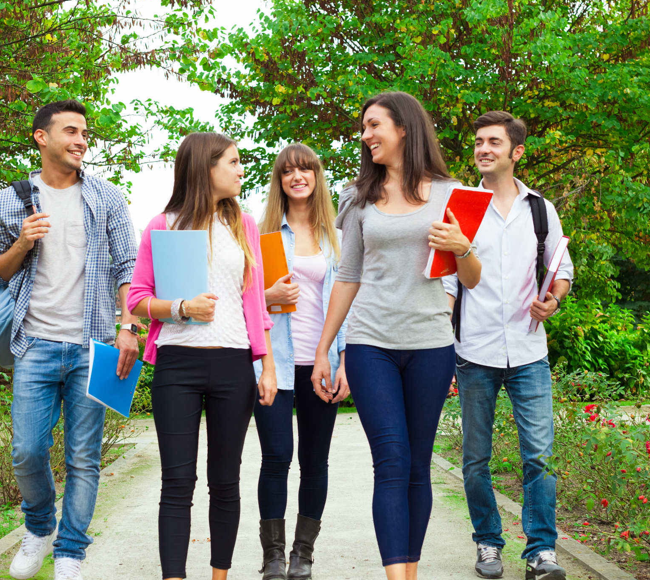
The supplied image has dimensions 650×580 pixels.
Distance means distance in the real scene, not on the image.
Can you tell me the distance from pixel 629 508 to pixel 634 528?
992 millimetres

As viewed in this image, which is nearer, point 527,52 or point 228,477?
point 228,477

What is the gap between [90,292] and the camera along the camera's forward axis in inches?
165

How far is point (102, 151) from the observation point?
36.9 feet

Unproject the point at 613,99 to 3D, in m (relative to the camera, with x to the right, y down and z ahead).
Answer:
(5.19, -3.43, 15.69)

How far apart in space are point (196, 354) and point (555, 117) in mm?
13569

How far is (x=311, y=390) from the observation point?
4299 mm

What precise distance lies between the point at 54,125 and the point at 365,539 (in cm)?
305

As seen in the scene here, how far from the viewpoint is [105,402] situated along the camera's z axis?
3.94 meters

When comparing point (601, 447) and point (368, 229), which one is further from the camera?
point (601, 447)

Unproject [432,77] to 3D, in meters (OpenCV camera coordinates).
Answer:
(1.84, -3.66, 14.90)

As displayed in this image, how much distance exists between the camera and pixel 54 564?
13.6ft

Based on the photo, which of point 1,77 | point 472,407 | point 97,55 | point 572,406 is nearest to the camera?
point 472,407

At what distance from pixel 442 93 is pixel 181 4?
631 centimetres

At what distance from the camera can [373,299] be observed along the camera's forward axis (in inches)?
148

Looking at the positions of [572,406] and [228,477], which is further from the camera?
[572,406]

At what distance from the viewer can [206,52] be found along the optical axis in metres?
10.9

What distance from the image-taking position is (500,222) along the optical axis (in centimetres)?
445

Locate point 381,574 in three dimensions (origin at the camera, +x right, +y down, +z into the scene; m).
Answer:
(0.29, 1.48, 4.45)

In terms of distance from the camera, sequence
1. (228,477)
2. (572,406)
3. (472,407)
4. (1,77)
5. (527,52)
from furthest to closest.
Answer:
1. (527,52)
2. (1,77)
3. (572,406)
4. (472,407)
5. (228,477)

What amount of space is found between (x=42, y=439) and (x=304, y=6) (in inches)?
568

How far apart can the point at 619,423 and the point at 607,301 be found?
1264cm

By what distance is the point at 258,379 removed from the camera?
4077mm
